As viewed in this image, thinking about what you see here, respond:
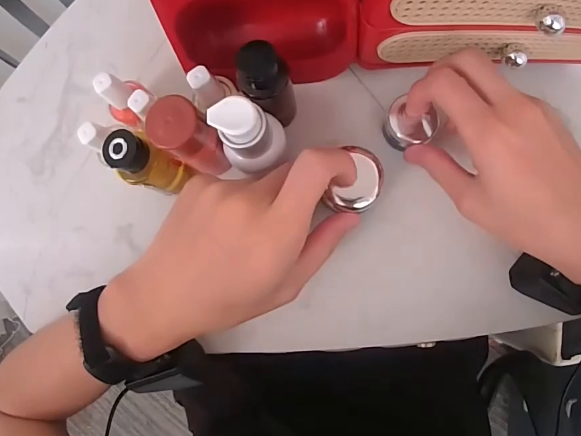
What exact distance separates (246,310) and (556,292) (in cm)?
20.8

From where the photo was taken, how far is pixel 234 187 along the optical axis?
22.1 cm

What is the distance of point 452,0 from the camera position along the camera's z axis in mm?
187

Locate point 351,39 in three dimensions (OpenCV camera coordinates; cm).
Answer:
(4.2, -12.5, 26.8)

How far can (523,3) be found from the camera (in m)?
0.18

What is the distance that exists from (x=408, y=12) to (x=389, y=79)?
0.09 meters

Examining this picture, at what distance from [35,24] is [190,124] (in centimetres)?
58.7

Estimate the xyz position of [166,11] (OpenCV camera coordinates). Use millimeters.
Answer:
(-78, -124, 221)

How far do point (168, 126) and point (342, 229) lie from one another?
0.12m

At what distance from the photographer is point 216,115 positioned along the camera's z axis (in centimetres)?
19.8

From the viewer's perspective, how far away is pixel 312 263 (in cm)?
24.7

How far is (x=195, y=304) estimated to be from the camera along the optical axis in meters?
0.22

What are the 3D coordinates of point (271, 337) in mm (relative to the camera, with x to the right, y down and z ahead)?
(-15, 89, 298)

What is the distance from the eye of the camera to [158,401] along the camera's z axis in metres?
1.08

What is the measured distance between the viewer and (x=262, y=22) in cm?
28.1

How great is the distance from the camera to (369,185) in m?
0.26
